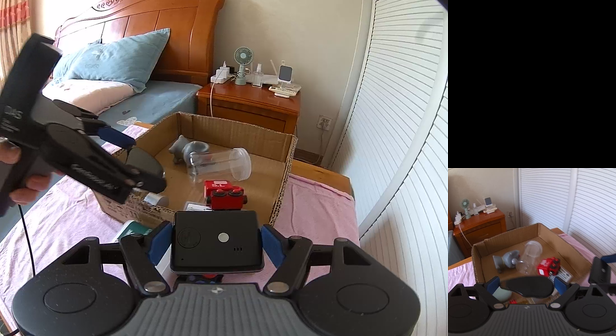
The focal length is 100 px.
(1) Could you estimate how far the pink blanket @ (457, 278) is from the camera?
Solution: 0.244m.
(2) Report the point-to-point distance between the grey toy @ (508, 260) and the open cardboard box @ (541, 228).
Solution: 0.184m.
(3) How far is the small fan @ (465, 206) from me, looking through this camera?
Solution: 0.679m.
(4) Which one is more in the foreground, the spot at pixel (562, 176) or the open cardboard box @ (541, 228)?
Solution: The open cardboard box @ (541, 228).
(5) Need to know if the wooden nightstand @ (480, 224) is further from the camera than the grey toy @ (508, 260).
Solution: Yes.
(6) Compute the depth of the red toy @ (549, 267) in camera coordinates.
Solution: 0.227m.
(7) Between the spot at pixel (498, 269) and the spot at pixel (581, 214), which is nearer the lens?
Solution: The spot at pixel (498, 269).
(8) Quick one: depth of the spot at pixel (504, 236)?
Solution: 0.307m.
